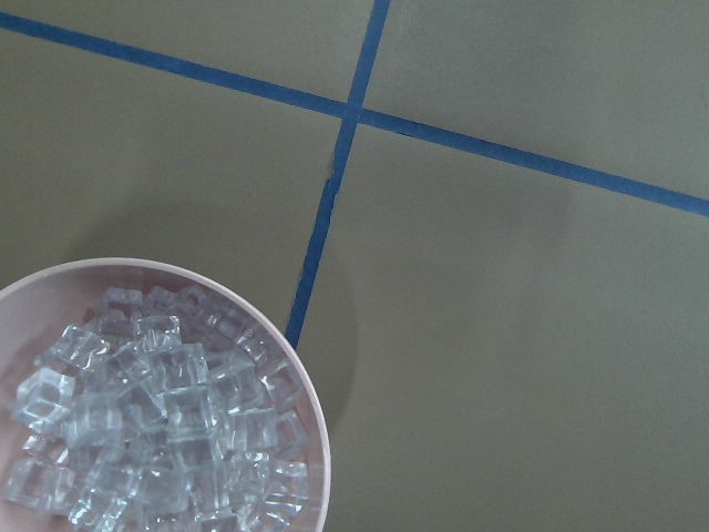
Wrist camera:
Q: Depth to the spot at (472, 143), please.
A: 33.3 centimetres.
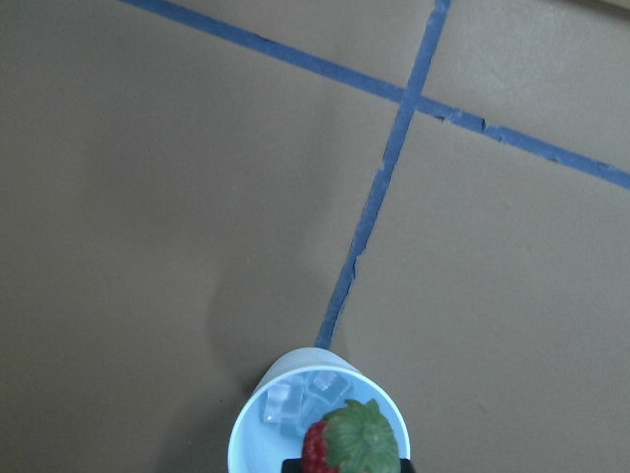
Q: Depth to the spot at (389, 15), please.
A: 28.4 centimetres.
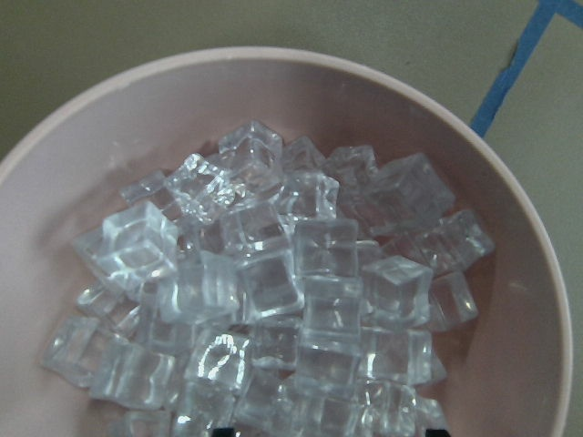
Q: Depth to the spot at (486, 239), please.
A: 15.4 centimetres.
